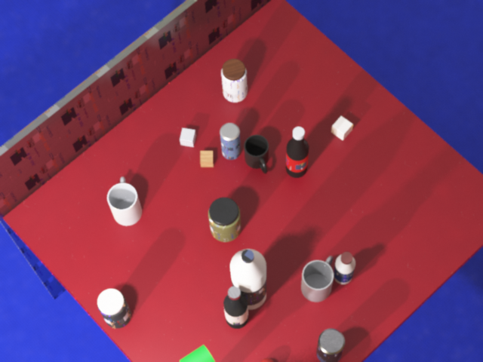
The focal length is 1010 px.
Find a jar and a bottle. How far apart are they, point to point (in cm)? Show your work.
Jar: pixel (234, 80), depth ≈ 277.4 cm
Bottle: pixel (235, 308), depth ≈ 248.6 cm
Difference across the image ≈ 59.4 cm
Depth difference = 277.4 - 248.6 = 28.8 cm
Total distance = sqrt(difference across the image^2 + depth difference^2) = sqrt(59.4^2 + 28.8^2) = 66.0 cm
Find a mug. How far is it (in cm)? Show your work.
Position in the image: (124, 204)
Edge pixels: (117, 184), (133, 224)
Apparent size = sqrt((133 - 117)^2 + (224 - 184)^2) = 43 px
True size ≈ 12.2 cm
Distance = focal length * true size / apparent size = 1010 * 12.2 / 43 = 286.6 cm
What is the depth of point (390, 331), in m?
2.62
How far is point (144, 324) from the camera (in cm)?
264.2
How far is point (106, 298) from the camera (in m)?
2.53
